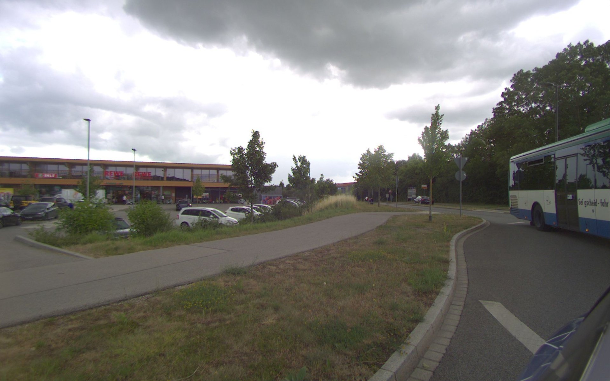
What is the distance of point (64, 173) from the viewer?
60.9m

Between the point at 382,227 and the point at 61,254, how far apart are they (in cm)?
966

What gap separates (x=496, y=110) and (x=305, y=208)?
30049 millimetres

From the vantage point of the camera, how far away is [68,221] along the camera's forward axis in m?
11.8

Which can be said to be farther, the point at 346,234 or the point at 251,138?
the point at 251,138

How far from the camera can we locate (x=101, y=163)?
203ft

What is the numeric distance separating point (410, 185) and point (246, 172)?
6296 cm

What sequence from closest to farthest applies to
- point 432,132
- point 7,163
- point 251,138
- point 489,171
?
point 432,132 < point 251,138 < point 489,171 < point 7,163

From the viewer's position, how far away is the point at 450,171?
51.9 meters

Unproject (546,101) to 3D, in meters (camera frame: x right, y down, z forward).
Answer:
(31.18, -10.44, 40.06)

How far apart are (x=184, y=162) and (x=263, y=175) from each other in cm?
5251

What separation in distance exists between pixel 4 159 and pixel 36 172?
984 centimetres

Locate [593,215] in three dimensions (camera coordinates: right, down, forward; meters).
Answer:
(7.71, 0.73, 8.31)

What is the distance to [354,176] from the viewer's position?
38817 millimetres

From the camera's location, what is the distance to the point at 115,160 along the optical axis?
6163cm

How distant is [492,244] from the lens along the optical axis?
8427 millimetres

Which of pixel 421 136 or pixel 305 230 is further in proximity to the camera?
pixel 421 136

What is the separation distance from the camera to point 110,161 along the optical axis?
201 feet

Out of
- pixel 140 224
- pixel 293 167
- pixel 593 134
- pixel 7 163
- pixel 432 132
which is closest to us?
pixel 593 134

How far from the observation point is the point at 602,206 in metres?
7.89

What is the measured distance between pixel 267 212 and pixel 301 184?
39.8 feet

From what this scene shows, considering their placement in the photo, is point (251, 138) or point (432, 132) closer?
point (432, 132)

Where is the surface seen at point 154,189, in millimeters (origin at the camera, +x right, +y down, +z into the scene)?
(-28814, 386, 62192)
